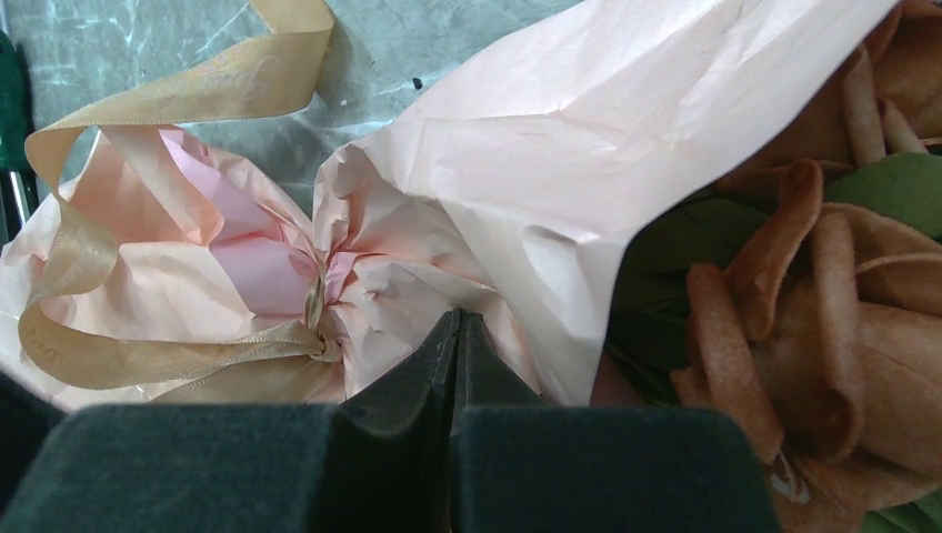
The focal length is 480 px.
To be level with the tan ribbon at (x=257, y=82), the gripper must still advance 7.0 centimetres.
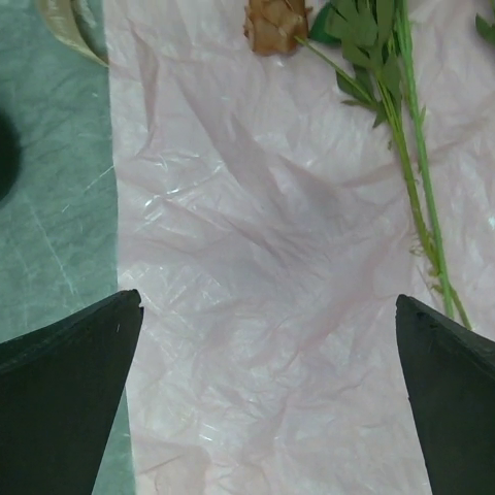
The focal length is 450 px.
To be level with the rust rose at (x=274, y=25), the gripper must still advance 22.9 centimetres.
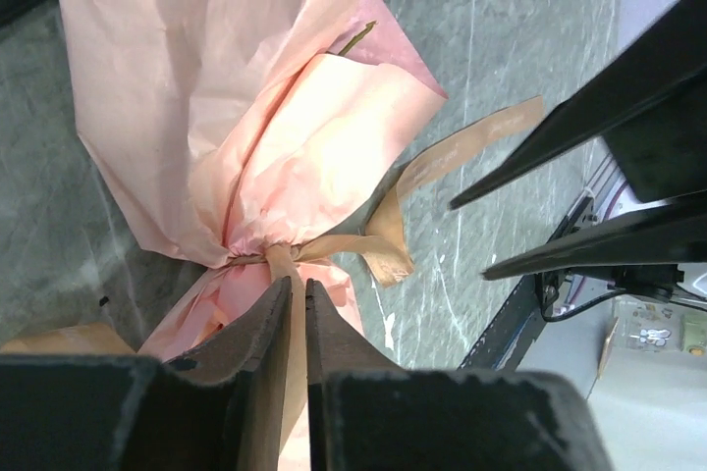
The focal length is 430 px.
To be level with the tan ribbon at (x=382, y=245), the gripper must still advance 8.7 centimetres.
